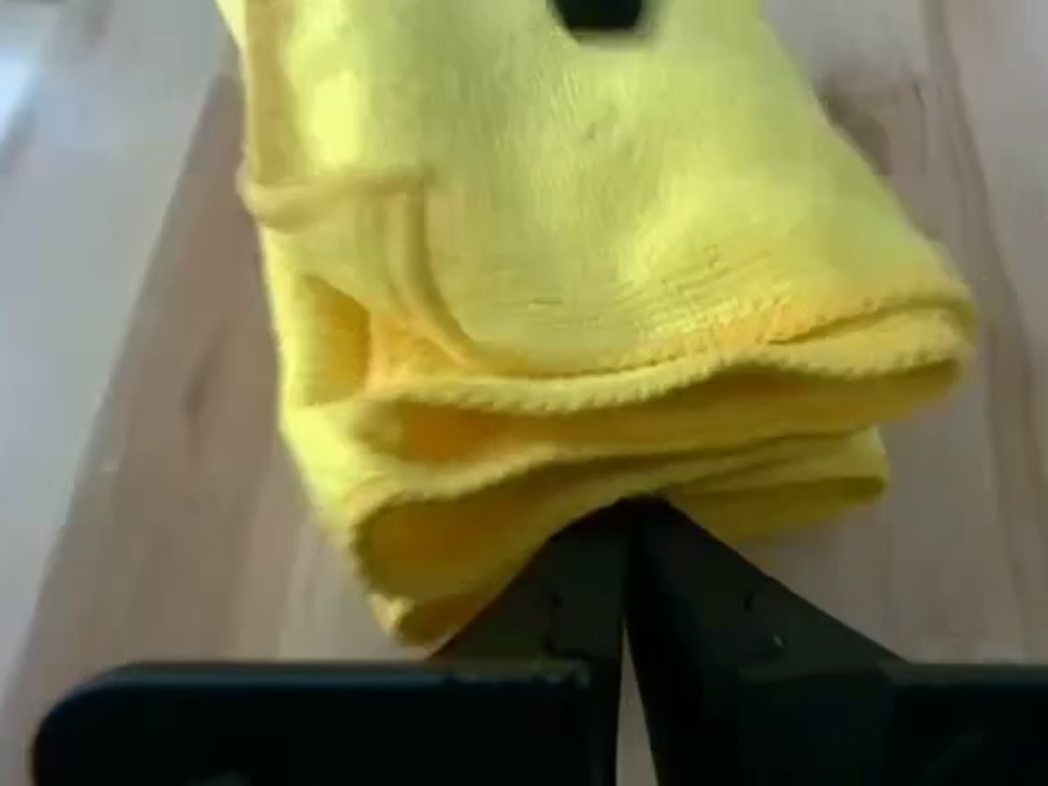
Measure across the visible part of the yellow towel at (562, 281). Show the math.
Physical size: about 9.3 cm
Edges: (275, 329), (909, 225)
Size in the image = sqrt((909 - 275)^2 + (329 - 225)^2) = 642 px
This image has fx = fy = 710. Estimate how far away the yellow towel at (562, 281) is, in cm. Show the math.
Depth = focal length * physical size / size in the image = 710 * 9.3 / 642 = 10.3 cm
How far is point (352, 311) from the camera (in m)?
0.100
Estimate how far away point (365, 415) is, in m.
0.091
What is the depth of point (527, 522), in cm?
9.2
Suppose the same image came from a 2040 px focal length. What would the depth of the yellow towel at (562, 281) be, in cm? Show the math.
Depth = focal length * physical size / size in the image = 2040 * 9.3 / 642 = 29.6 cm
